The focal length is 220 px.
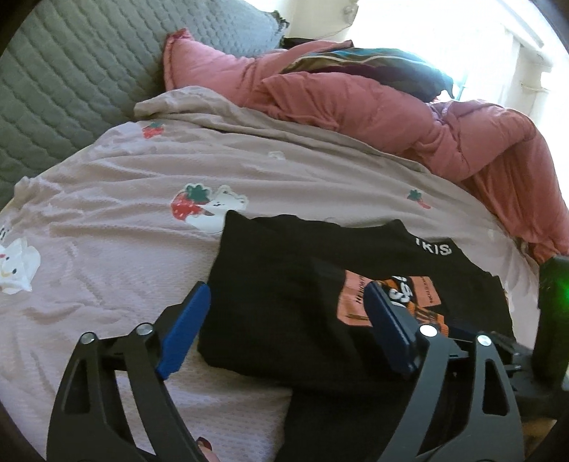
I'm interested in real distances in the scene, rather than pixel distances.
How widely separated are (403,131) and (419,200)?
0.588 feet

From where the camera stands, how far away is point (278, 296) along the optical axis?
16.9 cm

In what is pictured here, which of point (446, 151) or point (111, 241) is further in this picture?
point (446, 151)

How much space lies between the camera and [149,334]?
0.065 meters

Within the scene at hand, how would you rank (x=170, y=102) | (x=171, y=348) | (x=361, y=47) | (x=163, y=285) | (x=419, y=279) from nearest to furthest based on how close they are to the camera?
(x=171, y=348), (x=163, y=285), (x=419, y=279), (x=170, y=102), (x=361, y=47)

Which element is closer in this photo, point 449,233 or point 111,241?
point 111,241

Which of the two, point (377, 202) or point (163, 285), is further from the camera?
point (377, 202)

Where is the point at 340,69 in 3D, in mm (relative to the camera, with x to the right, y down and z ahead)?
(146, -423, 459)

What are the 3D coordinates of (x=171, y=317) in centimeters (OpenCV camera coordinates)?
(-4.7, 3.6, 7.9)

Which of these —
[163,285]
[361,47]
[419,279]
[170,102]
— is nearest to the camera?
[163,285]

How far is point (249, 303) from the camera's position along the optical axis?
0.159 metres

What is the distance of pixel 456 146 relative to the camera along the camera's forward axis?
0.420 meters

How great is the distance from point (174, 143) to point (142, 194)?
15.2cm

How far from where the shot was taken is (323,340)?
0.464ft

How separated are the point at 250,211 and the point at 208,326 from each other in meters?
0.161

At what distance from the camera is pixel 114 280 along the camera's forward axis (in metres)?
0.159

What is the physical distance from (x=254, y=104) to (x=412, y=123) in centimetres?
38.9

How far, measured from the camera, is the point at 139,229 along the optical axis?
0.206 m

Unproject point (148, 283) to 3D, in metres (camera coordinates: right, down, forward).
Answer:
(-0.122, 0.047, 0.170)

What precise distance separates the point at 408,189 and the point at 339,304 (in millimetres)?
366

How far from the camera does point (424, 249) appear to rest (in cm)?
28.9

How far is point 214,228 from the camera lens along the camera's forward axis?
0.783 feet

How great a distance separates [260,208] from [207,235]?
8.2 cm
